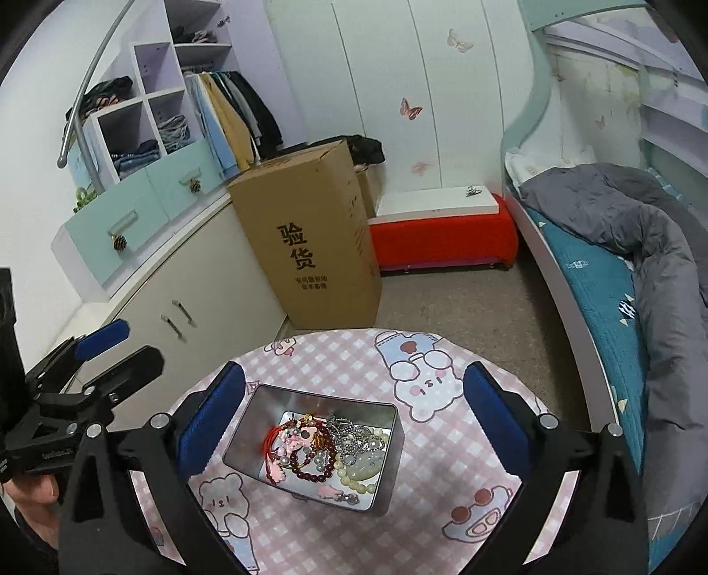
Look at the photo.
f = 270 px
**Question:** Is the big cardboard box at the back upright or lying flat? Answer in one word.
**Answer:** Upright

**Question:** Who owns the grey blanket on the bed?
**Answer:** The photo can't tell me who owns the grey blanket.

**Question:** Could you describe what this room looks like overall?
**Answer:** It is a small bedroom with a bed on the right, a shelving unit with hanging clothes on the left, and a tall cardboard box standing on the floor. In front is a table with a pink and white checked cover, holding a metal tray of beaded bracelets and other jewelry. Black gripper jaws with blue pads reach in from the bottom of the view.

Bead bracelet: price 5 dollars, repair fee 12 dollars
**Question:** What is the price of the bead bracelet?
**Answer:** The bead bracelet's price is 5 dollars.

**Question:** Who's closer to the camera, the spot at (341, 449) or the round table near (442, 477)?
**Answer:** The round table near (442, 477).

